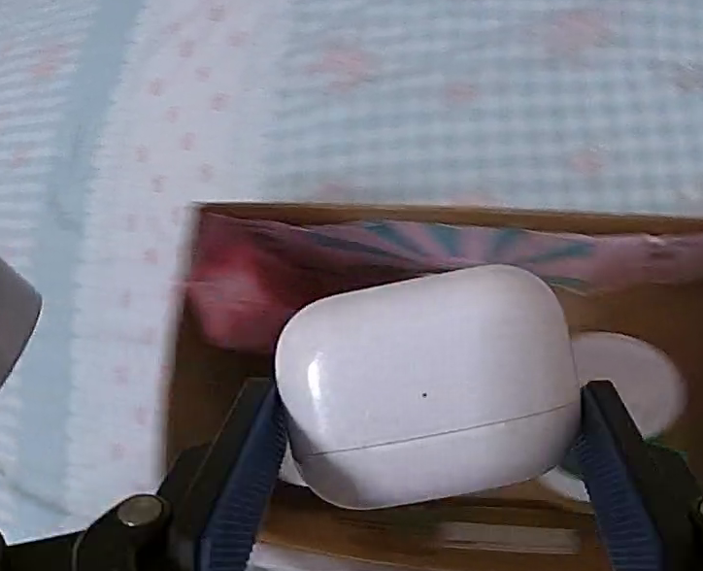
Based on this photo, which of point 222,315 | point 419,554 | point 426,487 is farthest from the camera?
point 222,315

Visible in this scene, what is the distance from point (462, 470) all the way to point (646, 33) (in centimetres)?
37.5

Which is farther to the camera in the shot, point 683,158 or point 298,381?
point 683,158

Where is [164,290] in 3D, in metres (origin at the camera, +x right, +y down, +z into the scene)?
(-0.142, 0.005, 0.435)

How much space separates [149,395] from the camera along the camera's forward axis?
419 mm

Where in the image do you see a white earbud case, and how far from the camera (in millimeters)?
(425, 382), 105 millimeters

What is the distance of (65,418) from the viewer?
43.9cm

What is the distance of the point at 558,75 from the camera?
0.368m

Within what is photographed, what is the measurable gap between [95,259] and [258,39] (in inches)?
8.85

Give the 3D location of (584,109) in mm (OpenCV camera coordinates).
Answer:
(152, -116, 359)

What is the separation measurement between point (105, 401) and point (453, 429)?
15.51 inches

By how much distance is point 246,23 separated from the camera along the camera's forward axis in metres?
0.463

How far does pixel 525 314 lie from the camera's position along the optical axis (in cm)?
10.4

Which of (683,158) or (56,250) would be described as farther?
(56,250)

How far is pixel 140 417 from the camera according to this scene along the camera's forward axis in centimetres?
41.7

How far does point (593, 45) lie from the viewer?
36.5 centimetres

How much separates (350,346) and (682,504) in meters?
0.063

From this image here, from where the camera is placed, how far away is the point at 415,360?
106mm
